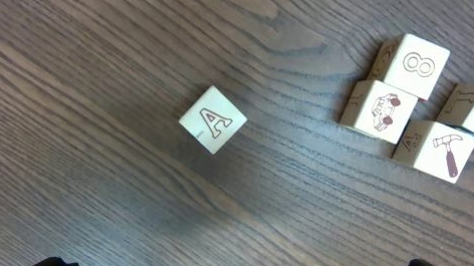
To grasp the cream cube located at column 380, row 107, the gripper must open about 1.4 in.
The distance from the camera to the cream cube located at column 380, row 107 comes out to 7.6 in.
